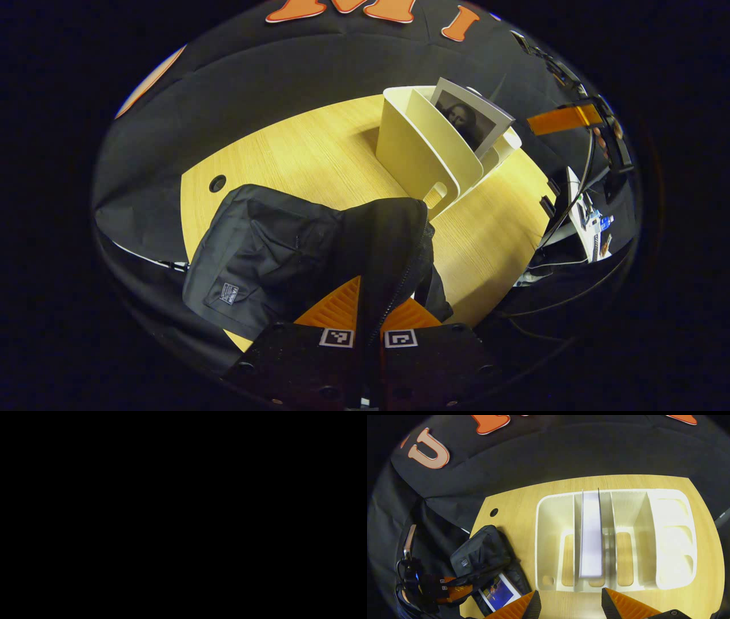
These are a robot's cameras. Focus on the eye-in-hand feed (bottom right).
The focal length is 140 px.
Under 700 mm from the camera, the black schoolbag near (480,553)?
Yes
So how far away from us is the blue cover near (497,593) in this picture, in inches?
~14.2 in
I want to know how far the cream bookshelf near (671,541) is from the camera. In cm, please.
~17.7 cm
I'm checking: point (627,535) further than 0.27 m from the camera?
Yes
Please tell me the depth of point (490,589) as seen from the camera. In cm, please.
~37.8 cm
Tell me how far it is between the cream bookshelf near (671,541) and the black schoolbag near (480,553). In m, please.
~0.546 m
